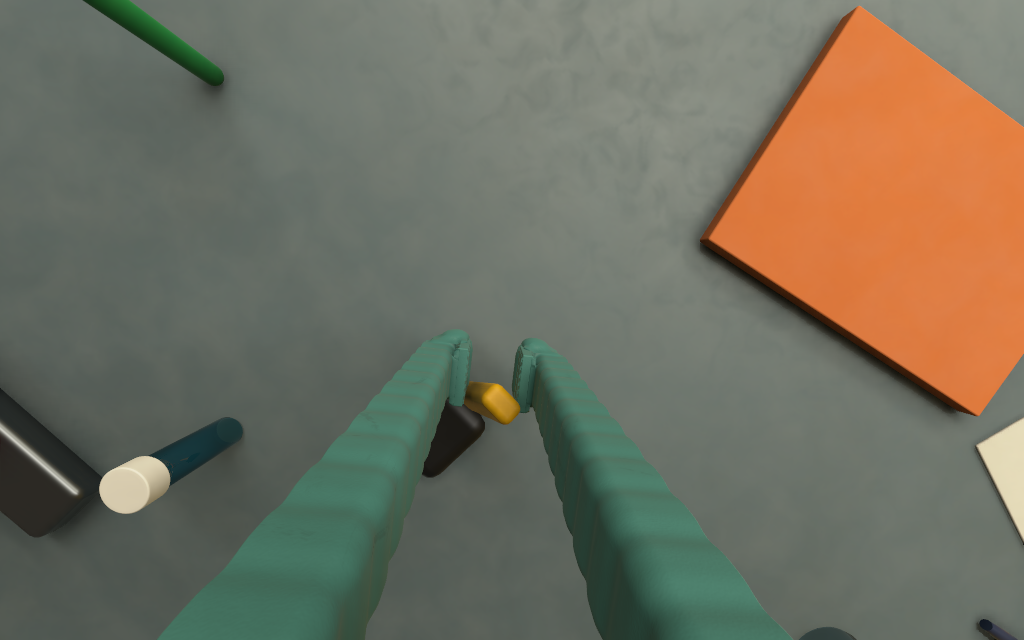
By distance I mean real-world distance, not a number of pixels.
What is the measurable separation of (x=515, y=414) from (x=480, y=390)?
0.093 feet

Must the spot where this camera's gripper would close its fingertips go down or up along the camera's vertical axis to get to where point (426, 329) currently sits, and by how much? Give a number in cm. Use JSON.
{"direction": "up", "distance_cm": 2.6}

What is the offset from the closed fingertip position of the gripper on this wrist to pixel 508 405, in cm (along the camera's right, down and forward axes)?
(1.2, 1.5, -5.4)

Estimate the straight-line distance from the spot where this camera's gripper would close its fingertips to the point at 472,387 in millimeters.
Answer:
19

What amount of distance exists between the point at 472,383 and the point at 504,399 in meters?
0.067

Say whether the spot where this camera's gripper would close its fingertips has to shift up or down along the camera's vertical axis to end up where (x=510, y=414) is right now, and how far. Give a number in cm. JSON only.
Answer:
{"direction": "down", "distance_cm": 2.0}

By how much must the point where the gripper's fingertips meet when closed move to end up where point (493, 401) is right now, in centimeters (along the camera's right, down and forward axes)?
(0.3, 1.2, -5.6)

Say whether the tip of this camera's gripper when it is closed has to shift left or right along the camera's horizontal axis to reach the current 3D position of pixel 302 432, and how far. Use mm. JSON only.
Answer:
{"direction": "left", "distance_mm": 173}

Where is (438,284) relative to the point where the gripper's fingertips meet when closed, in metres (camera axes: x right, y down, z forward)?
(-0.050, -0.065, 0.070)

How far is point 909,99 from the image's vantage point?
0.351m

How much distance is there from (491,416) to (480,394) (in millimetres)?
16

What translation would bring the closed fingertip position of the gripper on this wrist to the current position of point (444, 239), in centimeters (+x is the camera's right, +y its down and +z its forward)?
(-4.4, -10.4, 6.6)

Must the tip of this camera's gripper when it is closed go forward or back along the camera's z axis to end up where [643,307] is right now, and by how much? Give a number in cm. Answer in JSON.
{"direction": "forward", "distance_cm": 7.9}

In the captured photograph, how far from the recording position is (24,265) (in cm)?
35.7

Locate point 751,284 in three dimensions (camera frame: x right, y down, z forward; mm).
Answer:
(214, -32, 381)

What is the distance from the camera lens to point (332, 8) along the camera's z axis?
345 millimetres

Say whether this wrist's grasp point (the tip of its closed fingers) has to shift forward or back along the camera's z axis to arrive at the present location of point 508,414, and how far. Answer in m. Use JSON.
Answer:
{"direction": "back", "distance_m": 0.054}

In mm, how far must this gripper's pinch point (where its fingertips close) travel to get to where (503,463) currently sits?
131

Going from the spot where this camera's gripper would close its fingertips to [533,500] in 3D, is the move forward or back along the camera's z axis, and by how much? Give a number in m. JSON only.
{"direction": "forward", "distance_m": 0.093}

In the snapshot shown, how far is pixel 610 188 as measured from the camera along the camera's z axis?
1.206 ft
